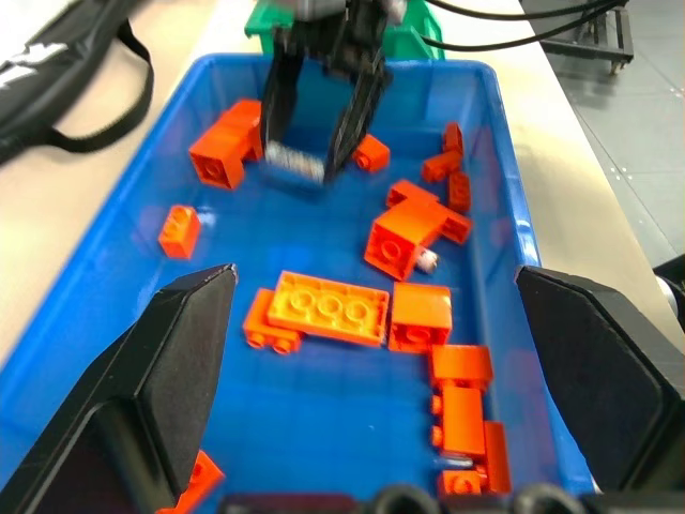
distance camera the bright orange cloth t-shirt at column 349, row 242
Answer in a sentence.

No bright orange cloth t-shirt in view, so I can't say.

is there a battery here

Yes

